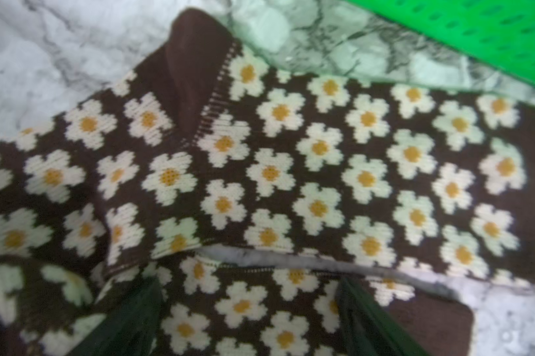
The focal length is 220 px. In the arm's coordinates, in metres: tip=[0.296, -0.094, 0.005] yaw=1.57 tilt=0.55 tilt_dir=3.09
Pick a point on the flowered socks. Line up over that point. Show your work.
Flowered socks: pixel (296, 167)
Where the gripper would land: (244, 288)
Error right in the image ≈ 0.022 m
Error up in the image ≈ 0.048 m
Image right, in the arm's axes = (cos(yaw), sin(yaw)) = (cos(1.57), sin(1.57)) = (0.001, 1.000)
Image up, in the arm's axes = (-sin(yaw), cos(yaw)) = (-1.000, 0.001)
Move = error right × image right + error up × image up = 0.022 × (0.001, 1.000) + 0.048 × (-1.000, 0.001) = (-0.048, 0.022) m
New position = tip + move = (0.296, -0.094) + (-0.048, 0.022) = (0.248, -0.072) m
Length of the move = √((-0.048)² + 0.022²) = 0.053 m
Already lined up (within 0.02 m)? 0.053 ≥ 0.02, so no
